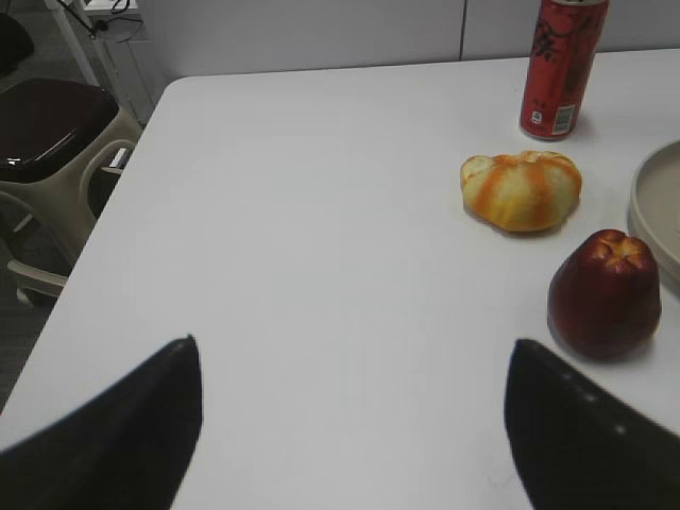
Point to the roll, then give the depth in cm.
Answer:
[523, 190], 42.4 centimetres
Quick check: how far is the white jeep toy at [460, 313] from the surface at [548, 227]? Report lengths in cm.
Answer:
Can't see any white jeep toy.
